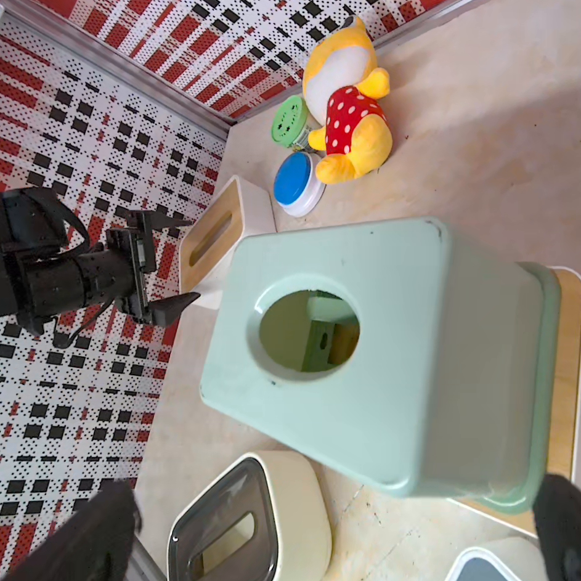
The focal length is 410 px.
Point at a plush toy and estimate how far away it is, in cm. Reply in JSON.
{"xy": [344, 81], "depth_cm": 48.3}
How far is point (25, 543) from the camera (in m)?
0.67
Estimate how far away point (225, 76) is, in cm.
76.2
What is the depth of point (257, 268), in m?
0.26
